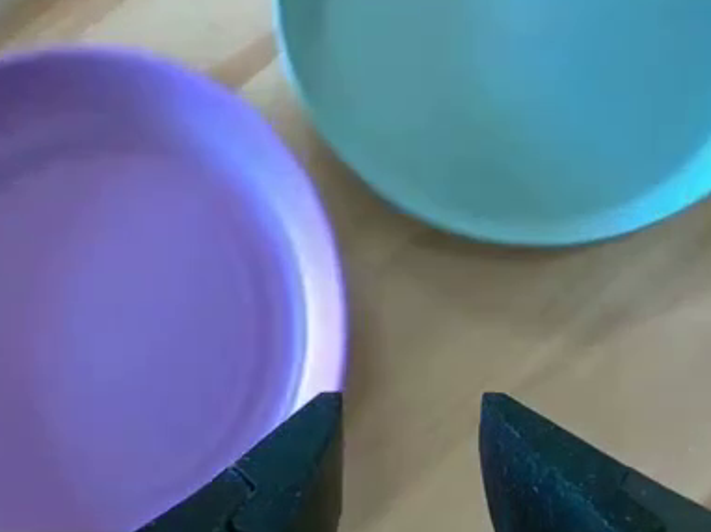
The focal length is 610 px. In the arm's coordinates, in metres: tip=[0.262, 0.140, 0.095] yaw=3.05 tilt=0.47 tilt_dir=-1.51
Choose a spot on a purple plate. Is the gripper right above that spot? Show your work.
Purple plate: pixel (66, 311)
Going straight down, the gripper lands at: (416, 402)
Offset right in the picture ≈ -0.132 m
Offset up in the picture ≈ 0.034 m
Picture right, in the arm's axes = (cos(yaw), sin(yaw)) = (cos(3.05), sin(3.05)) = (-0.996, 0.091)
Picture up, in the arm's axes = (-sin(yaw), cos(yaw)) = (-0.091, -0.996)
Move = offset right × picture right + offset up × picture up = -0.132 × (-0.996, 0.091) + 0.034 × (-0.091, -0.996) = (0.128, -0.046) m
Goal = tip + move = (0.262, 0.140) + (0.128, -0.046) = (0.390, 0.094) m
Length of the move = √(0.128² + (-0.046)²) = 0.136 m
Lined up (within 0.02 m)? 0.136 ≥ 0.02, so no
